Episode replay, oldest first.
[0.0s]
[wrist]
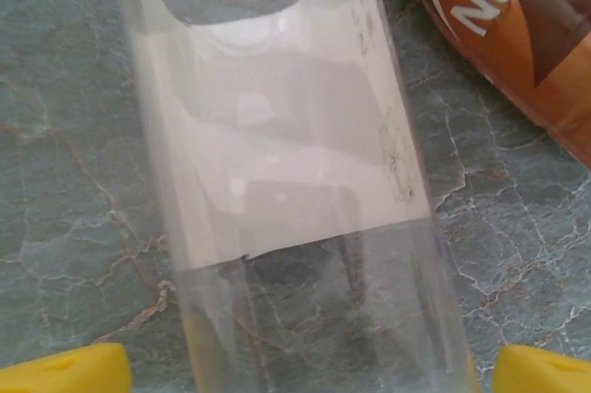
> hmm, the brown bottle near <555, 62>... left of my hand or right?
right
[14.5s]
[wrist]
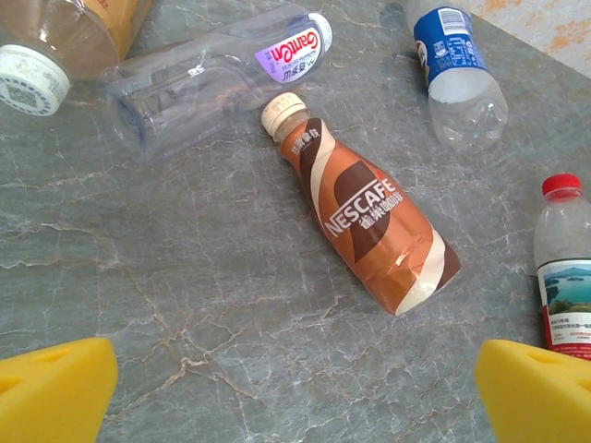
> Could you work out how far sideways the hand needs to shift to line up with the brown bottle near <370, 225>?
0.04m right
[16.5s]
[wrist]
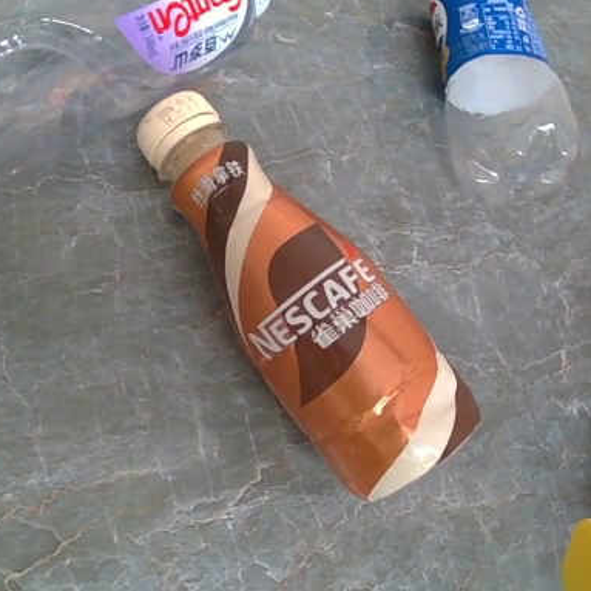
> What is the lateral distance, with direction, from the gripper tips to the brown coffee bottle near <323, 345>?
0.02m right
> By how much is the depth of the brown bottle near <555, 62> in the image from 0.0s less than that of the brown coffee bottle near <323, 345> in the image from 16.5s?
0.11m
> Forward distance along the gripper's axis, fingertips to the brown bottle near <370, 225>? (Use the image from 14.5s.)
0.13m
